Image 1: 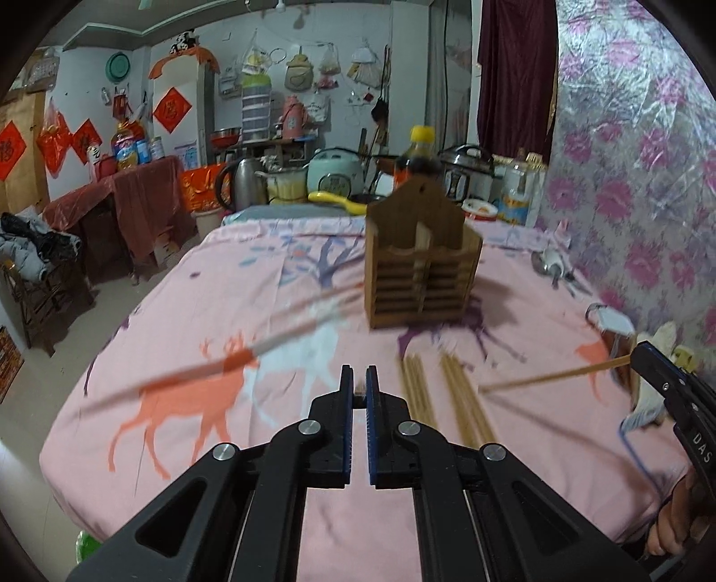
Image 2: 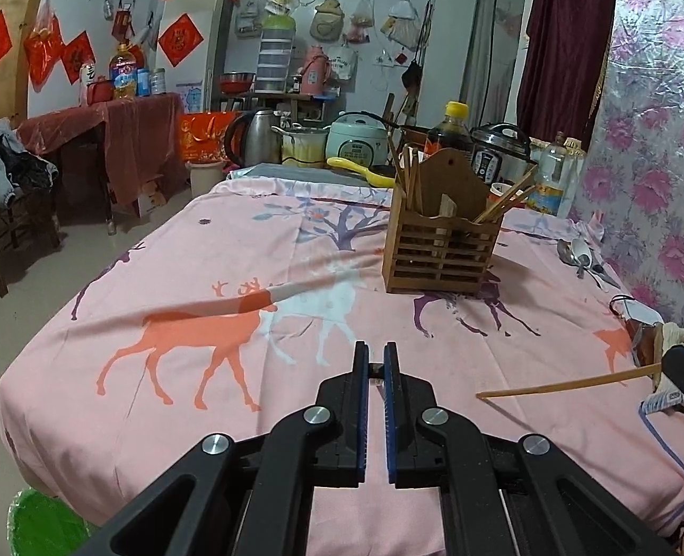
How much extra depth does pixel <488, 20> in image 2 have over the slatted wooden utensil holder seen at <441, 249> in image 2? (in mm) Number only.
1284
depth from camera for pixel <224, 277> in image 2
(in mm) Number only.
429
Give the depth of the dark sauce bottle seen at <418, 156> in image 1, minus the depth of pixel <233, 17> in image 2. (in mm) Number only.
-1591
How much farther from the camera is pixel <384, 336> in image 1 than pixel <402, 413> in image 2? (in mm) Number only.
279
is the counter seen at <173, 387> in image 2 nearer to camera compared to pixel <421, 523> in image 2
no
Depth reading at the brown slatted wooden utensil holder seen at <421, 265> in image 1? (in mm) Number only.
334
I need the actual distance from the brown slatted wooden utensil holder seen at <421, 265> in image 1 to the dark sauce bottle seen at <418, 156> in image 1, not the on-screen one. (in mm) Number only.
157
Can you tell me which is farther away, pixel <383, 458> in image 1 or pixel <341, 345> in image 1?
pixel <341, 345> in image 1
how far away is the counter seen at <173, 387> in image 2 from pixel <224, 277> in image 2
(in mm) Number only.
191
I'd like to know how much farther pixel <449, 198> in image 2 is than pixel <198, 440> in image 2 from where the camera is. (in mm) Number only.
189
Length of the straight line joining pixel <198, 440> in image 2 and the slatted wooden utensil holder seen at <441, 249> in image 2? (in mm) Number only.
361
